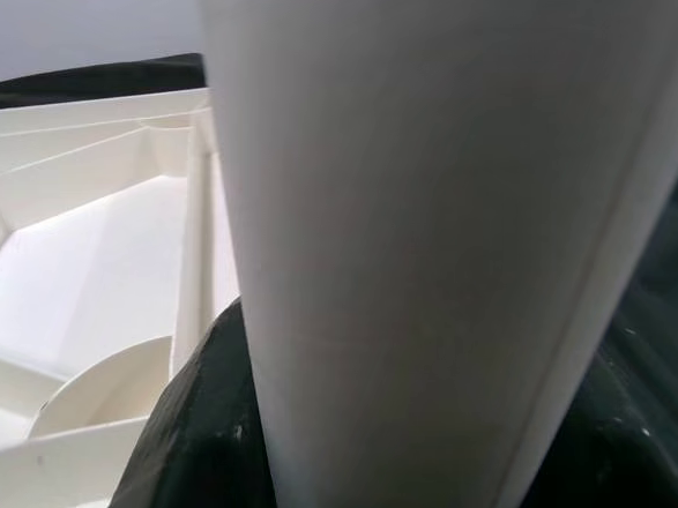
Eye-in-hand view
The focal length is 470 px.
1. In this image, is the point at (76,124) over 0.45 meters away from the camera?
no
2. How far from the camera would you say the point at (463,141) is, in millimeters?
42 millimeters
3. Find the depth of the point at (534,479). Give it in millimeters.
61 millimeters
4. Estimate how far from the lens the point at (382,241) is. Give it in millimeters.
48 millimeters
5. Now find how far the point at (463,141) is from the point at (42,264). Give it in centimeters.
22 centimeters
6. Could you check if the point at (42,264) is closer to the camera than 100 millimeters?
no
